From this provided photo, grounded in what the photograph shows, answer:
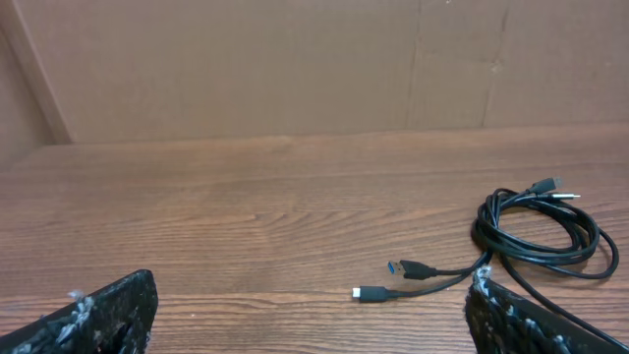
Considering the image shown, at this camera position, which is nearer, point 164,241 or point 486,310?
point 486,310

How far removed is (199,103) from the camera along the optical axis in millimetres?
603

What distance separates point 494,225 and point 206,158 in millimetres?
446

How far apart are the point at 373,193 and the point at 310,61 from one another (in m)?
0.274

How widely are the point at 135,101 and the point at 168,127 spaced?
0.242 ft

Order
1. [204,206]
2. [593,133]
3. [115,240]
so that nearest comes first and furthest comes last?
[115,240], [204,206], [593,133]

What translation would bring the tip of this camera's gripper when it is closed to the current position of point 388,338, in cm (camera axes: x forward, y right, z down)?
(16.1, 6.0, 9.6)

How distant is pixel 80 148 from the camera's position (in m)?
0.623

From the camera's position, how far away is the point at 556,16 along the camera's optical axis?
1.721 feet

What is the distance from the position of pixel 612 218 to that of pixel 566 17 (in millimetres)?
359

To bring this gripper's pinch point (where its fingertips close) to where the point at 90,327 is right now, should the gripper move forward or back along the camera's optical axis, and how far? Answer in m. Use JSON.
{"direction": "back", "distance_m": 0.027}

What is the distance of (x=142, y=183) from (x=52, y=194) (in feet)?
0.432

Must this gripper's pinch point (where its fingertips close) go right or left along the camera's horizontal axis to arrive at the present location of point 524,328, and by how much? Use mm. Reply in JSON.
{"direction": "right", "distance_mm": 47}

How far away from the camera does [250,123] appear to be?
621 millimetres

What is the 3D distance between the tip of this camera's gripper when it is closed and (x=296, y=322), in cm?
20.1

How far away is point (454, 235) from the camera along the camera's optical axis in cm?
35.6

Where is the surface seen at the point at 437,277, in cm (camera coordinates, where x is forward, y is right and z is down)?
(30.7, 11.8, 9.7)

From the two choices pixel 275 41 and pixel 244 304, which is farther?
pixel 275 41

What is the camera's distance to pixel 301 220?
395 mm

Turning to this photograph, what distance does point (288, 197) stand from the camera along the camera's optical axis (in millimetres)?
439

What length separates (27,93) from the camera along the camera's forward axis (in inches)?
23.46

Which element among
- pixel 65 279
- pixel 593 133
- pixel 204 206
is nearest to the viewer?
pixel 65 279

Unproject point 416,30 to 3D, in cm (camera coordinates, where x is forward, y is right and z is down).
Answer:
(53.8, 17.0, -24.8)

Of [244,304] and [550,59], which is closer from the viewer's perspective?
[244,304]

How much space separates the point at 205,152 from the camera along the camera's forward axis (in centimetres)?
57.6

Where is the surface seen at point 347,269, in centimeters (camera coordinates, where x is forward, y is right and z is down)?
(32.1, 3.2, 9.3)

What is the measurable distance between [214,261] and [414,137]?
416 mm
